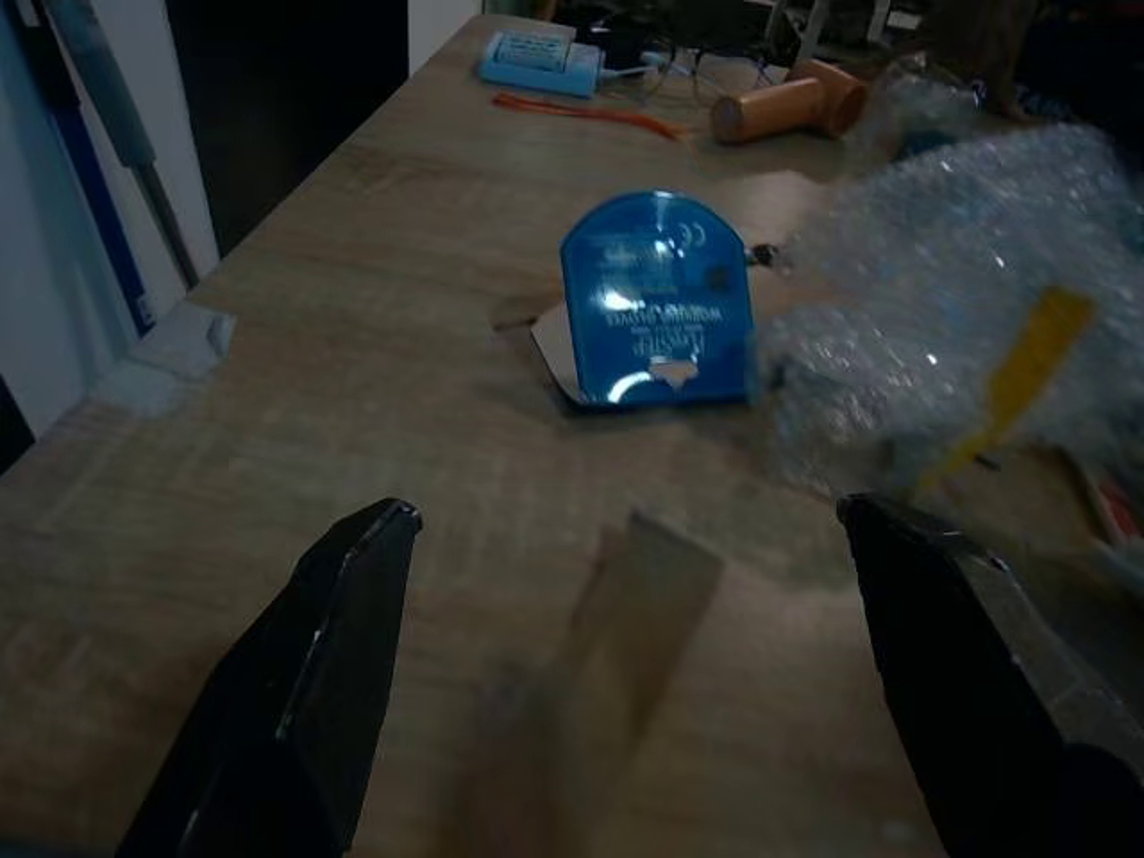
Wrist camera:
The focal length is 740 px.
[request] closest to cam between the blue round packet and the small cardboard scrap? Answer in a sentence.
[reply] The small cardboard scrap is in front.
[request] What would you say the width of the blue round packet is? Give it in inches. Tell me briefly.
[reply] About 3 inches, judging by the image.
